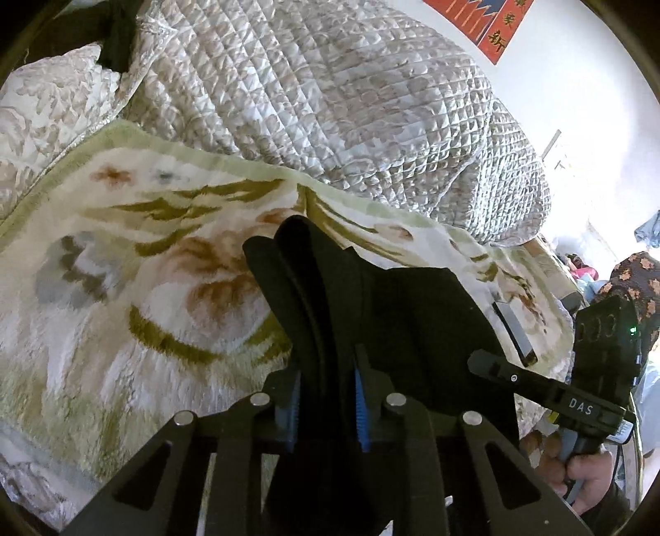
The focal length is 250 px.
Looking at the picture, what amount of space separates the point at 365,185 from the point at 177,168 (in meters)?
0.403

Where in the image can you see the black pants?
(417, 313)

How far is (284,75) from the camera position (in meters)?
0.361

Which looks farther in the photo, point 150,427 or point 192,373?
point 192,373

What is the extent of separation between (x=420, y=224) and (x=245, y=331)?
1.605ft

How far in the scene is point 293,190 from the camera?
0.381 m

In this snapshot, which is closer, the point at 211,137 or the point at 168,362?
the point at 168,362

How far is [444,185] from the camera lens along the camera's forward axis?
1.953 feet

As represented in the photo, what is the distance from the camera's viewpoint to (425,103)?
0.410 m

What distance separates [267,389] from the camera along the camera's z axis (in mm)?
85

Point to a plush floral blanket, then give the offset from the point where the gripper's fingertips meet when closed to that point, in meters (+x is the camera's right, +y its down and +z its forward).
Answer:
(123, 268), offset (-0.174, -0.047, 0.036)

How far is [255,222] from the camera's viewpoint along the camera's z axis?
0.968 ft

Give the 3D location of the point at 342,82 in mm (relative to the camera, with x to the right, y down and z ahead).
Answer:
(33, -406, 394)

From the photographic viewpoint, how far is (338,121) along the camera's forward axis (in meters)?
0.446

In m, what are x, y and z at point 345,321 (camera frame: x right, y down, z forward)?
(0.010, 0.019, 0.122)

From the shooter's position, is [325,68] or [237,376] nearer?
[237,376]

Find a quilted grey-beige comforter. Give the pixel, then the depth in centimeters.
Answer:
(330, 95), 41.0 centimeters

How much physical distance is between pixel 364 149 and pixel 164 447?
56.2 centimetres

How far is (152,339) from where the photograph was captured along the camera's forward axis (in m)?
0.148

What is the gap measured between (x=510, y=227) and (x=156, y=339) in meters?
1.122
